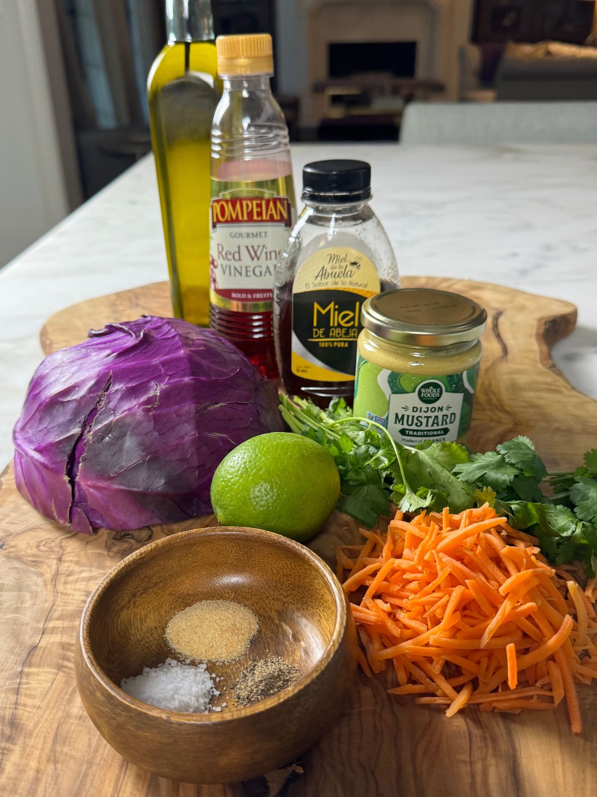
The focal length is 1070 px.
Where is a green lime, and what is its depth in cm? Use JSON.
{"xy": [276, 484], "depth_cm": 51.7}
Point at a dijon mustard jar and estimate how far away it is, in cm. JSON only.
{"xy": [419, 362], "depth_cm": 55.9}
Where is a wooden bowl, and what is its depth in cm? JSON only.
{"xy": [283, 633], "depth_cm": 48.9}
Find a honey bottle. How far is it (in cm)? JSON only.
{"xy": [329, 280], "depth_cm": 61.1}
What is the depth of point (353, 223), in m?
0.615
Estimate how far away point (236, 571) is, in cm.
50.6
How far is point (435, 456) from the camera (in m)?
0.547
